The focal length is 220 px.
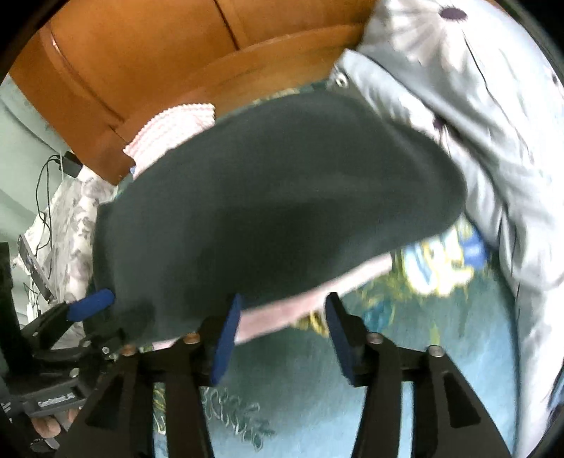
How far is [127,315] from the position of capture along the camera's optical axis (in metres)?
0.19

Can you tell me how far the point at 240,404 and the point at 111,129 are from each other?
562mm

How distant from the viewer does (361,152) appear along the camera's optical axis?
151 millimetres

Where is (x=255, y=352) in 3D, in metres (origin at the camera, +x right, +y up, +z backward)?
(-0.031, -0.129, -0.221)

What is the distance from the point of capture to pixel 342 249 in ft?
0.48

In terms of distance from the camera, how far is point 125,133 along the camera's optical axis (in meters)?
0.35

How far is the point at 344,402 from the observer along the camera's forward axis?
0.17 meters

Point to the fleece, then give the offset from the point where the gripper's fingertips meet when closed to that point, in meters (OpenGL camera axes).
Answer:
[268, 197], offset (-0.012, 0.069, -0.039)

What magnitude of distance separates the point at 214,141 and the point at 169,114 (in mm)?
281

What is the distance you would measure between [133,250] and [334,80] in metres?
0.42

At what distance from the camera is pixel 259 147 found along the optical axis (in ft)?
0.60

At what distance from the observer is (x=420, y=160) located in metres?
0.13

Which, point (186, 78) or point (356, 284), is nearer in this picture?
point (356, 284)

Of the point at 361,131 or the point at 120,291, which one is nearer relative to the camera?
the point at 361,131

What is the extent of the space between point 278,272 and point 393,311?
5.65 inches

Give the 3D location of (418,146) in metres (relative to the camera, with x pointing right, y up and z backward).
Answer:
(0.106, 0.072, -0.131)

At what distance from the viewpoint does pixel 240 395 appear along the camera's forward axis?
20.3 centimetres
